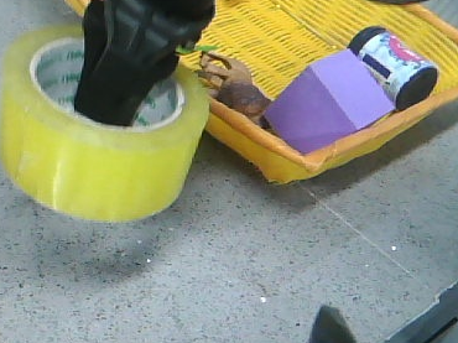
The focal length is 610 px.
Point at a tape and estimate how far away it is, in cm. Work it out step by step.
Pixel: (90, 170)
Edge pixels: (1, 94), (189, 164)
Span in pixels = √((189 − 1)² + (164 − 94)²) = 201 px
Real span ≈ 10.7 cm
Distance from the camera = focal length × real span ÷ span in pixels = 610 × 10.7 ÷ 201 = 32.5 cm
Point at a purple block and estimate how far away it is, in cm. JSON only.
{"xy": [336, 98], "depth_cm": 43.5}
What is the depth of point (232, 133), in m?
0.44
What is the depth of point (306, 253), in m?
0.43
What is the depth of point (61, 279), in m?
0.39
